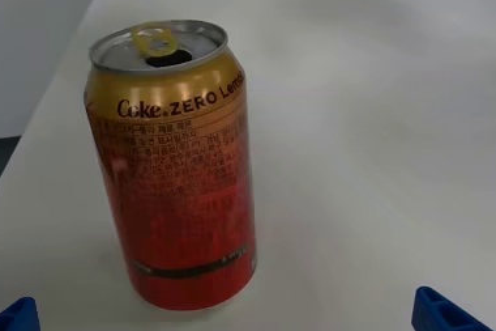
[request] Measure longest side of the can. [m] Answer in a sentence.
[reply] I'd say 0.130 metres.
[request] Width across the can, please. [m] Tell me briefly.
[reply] Around 0.061 metres, I'd say.
